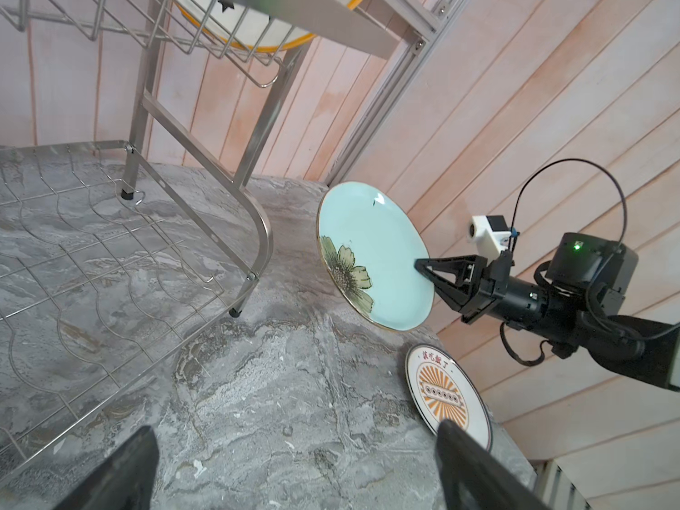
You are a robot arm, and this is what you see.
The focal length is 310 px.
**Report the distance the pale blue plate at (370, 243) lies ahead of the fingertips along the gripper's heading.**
Close to 323 millimeters.

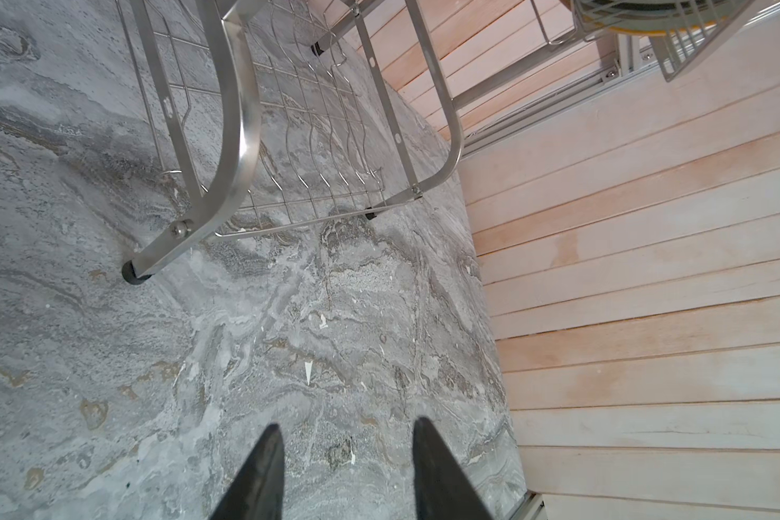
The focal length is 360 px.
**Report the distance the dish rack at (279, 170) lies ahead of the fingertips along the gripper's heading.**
Close to 294 millimeters.

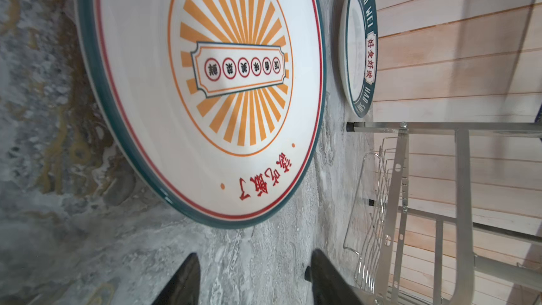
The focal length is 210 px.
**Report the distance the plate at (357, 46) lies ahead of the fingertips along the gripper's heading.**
Close to 345 millimeters.

